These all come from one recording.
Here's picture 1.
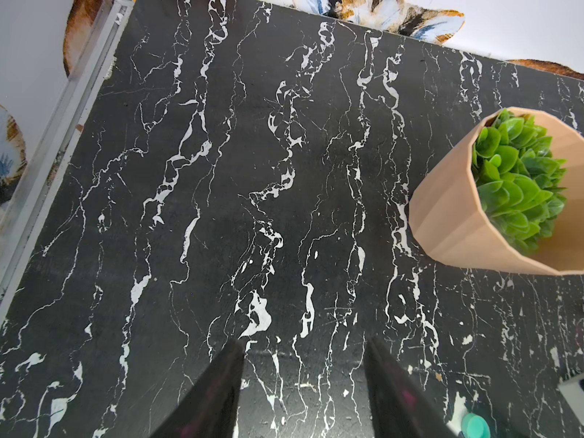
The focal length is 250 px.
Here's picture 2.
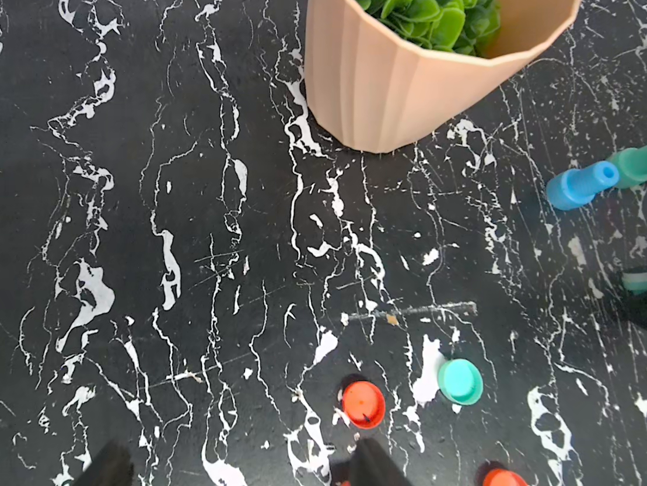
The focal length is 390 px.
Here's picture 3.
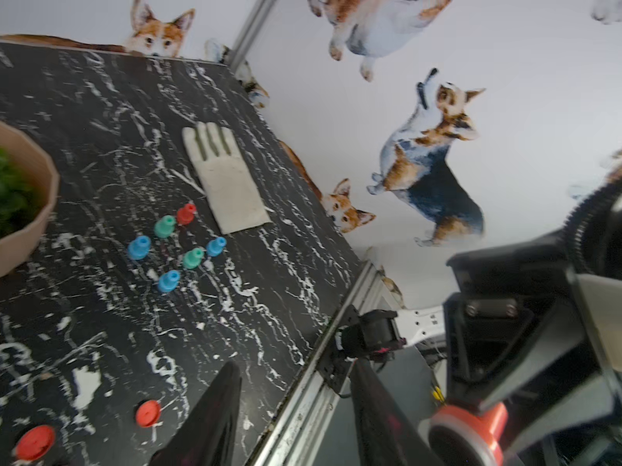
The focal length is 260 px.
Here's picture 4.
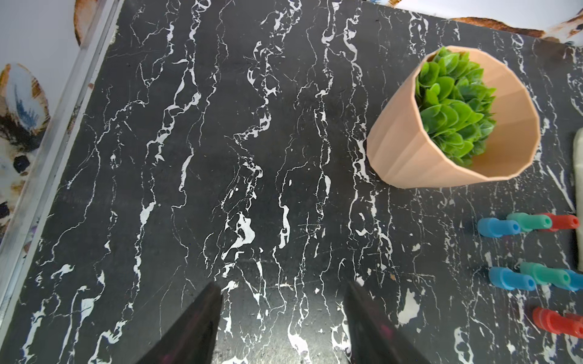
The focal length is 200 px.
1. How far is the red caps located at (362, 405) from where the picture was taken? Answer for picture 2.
roughly 262 mm
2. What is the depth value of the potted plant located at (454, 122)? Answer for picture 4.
roughly 189 mm
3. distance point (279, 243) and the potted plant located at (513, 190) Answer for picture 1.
roughly 215 mm
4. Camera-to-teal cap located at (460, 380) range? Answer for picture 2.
roughly 279 mm
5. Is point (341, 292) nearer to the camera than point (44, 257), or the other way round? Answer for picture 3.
point (44, 257)
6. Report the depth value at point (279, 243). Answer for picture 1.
roughly 278 mm
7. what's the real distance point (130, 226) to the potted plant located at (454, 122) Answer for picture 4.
roughly 363 mm
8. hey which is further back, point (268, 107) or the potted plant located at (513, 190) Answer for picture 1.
point (268, 107)
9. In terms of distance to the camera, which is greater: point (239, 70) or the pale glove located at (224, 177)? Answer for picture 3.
point (239, 70)
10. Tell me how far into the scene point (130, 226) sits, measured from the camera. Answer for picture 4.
roughly 246 mm
